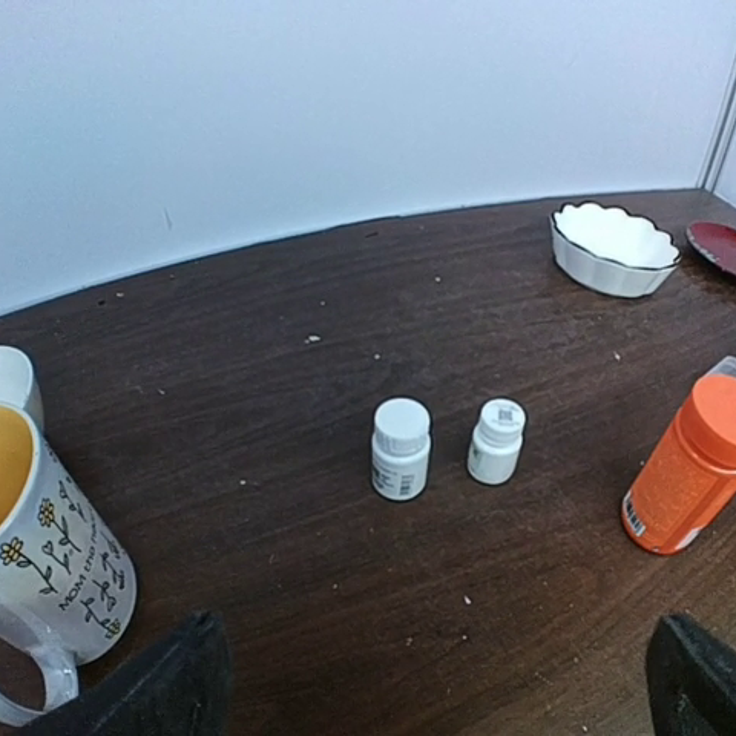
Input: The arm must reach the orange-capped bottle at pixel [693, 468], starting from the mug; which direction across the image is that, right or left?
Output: right
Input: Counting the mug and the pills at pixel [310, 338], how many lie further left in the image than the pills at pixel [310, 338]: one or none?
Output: one
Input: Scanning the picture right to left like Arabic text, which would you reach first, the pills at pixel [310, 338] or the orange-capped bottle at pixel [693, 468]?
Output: the orange-capped bottle
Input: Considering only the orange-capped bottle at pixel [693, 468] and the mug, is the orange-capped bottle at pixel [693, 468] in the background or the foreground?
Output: the background
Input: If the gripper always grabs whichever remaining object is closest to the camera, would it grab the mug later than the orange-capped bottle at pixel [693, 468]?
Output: no
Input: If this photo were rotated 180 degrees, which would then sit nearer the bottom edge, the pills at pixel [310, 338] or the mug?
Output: the pills
